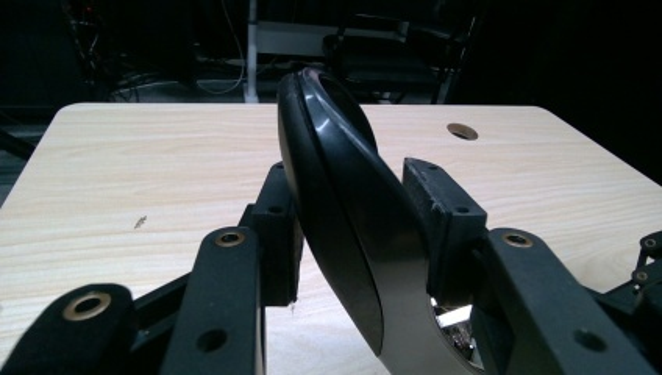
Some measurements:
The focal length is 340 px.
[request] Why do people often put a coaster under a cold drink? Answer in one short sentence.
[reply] It keeps moisture from the glass from marking the table.
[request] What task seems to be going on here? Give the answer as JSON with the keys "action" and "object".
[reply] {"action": "gripping or holding", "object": "dark, smooth curved item"}
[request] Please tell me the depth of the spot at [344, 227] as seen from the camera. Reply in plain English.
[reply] It's about 7.5 cm away.
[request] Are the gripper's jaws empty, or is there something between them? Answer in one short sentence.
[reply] There is something between the jaws.
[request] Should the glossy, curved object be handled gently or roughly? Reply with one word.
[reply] Gently
